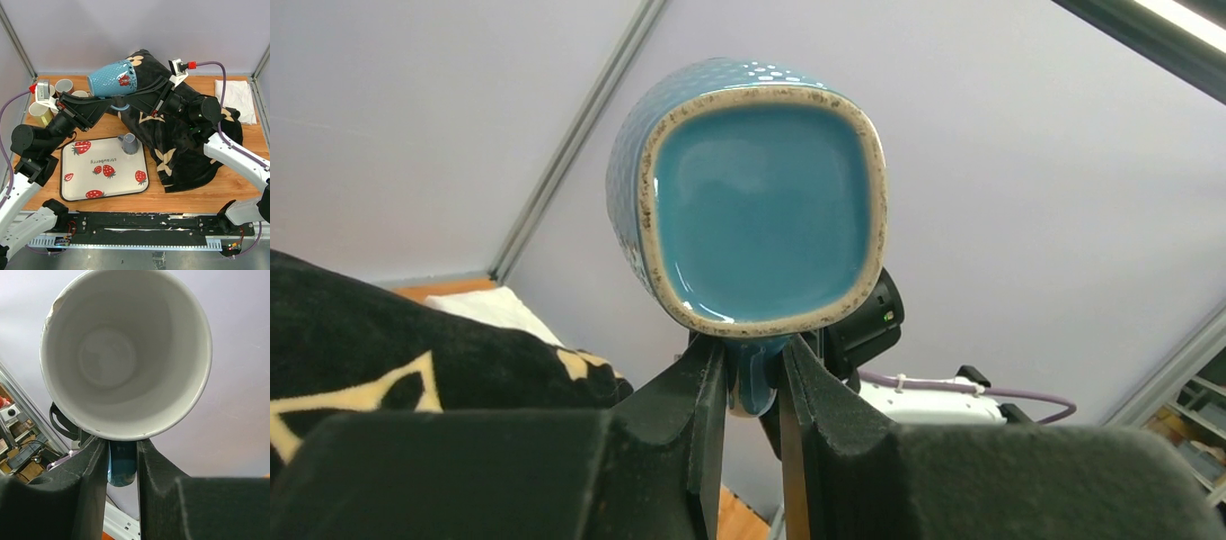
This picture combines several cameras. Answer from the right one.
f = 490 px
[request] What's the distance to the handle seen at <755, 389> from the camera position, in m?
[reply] 0.124 m
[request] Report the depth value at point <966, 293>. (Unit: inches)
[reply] 30.9 in
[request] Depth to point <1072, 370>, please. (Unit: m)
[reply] 0.756 m
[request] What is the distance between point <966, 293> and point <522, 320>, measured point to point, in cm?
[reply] 75.1 cm
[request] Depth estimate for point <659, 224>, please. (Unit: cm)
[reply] 9.4 cm
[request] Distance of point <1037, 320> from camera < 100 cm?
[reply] yes
